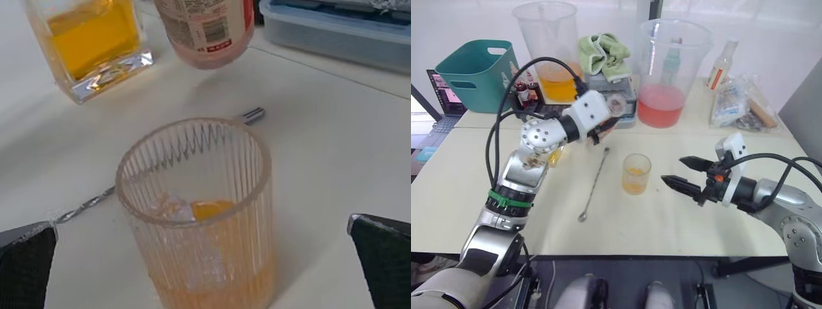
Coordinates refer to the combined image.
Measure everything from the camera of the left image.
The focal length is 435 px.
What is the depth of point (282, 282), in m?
0.242
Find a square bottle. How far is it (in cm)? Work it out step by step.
Pixel: (85, 29)
Edge pixels: (35, 35), (136, 5)
Span in pixels = sqrt((136 - 35)**2 + (35 - 5)**2) = 105 px
Physical span ~ 9.2 cm
Distance = focal length * physical span / span in pixels = 435 * 9.2 / 105 = 38.1 cm
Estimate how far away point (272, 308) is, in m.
0.233
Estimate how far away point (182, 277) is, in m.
0.195
